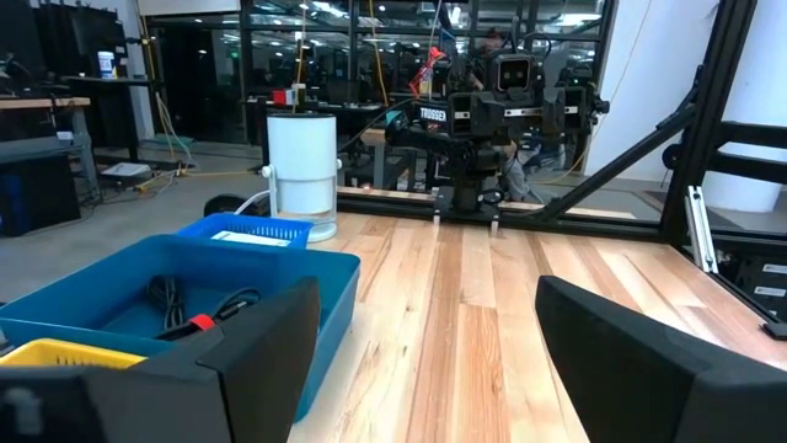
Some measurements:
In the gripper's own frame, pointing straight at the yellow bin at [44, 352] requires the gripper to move down.
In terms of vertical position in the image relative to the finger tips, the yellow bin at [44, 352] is further down.
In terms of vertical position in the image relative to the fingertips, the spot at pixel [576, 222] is further up.
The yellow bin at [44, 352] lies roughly 31.5 cm from the fingertips.
